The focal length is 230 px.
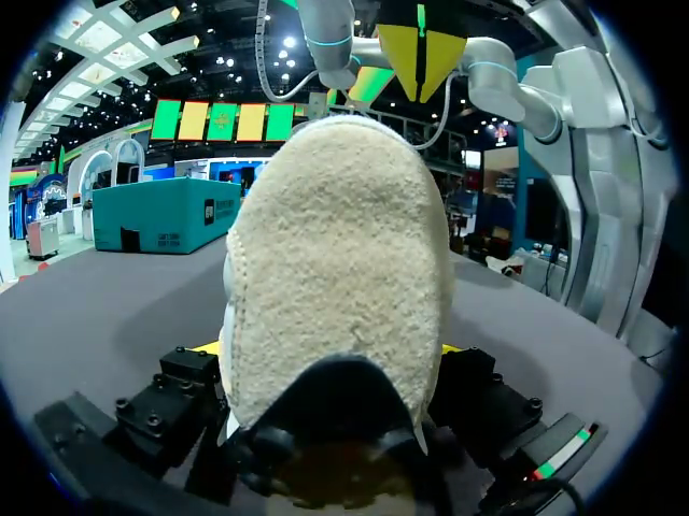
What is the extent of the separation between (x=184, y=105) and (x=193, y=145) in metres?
1.163

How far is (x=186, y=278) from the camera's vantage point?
25.4 cm

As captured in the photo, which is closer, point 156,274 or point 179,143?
point 156,274

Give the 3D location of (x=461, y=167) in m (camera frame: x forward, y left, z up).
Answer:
(2.404, -1.586, 1.124)

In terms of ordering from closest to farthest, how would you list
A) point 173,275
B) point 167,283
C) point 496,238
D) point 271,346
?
point 271,346, point 167,283, point 173,275, point 496,238

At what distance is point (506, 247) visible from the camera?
2.879m

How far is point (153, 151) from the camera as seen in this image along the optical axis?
3.769 m

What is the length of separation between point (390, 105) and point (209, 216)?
671.7 cm

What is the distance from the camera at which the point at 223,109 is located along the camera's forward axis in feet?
13.543

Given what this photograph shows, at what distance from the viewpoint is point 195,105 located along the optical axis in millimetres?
3801

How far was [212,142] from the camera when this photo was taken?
14.075 ft

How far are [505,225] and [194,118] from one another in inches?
269.45

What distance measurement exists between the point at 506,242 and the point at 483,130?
2.530 meters

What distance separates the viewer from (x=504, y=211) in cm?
302.4

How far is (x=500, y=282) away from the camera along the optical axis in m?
0.331

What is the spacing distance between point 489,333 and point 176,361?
0.240m

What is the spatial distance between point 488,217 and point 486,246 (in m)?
0.555

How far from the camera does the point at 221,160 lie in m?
4.451

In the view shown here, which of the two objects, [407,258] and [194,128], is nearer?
[407,258]

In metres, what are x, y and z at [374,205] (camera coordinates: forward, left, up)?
(0.058, -0.010, 0.013)

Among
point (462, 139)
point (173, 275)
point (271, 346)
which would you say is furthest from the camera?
point (462, 139)

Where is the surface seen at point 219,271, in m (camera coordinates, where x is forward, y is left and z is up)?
(0.296, 0.167, -0.022)

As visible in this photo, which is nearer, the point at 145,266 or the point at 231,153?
the point at 145,266
